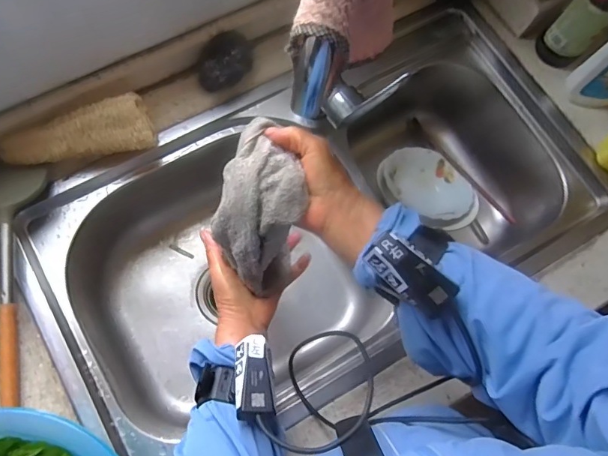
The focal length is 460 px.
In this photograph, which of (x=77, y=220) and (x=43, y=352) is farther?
(x=77, y=220)

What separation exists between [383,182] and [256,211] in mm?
405

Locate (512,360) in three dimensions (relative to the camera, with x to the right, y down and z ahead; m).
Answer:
(0.152, 0.098, 0.351)

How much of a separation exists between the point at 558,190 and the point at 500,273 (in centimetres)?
43.1

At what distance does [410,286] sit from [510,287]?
8.3 centimetres

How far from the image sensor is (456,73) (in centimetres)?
78.4

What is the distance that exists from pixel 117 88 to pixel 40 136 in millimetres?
114

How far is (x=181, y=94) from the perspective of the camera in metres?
0.648

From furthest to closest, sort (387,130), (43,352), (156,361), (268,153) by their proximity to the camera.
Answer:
1. (387,130)
2. (156,361)
3. (43,352)
4. (268,153)

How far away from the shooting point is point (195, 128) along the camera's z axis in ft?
2.107

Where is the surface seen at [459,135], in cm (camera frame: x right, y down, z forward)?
(26.7, -16.0, 84.4)

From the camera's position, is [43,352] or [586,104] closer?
[43,352]

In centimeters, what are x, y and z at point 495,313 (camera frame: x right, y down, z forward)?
(14.1, 6.4, 35.4)

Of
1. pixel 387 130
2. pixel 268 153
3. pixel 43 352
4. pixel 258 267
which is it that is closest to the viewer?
pixel 268 153

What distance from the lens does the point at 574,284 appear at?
64.2cm

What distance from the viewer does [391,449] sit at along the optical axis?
0.385 metres

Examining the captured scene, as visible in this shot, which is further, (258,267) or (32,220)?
(32,220)

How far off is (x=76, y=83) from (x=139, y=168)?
0.131 metres

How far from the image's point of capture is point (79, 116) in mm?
550

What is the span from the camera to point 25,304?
0.524 metres

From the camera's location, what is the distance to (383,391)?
0.556 m

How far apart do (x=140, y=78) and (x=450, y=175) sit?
21.17 inches

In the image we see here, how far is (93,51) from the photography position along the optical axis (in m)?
0.817
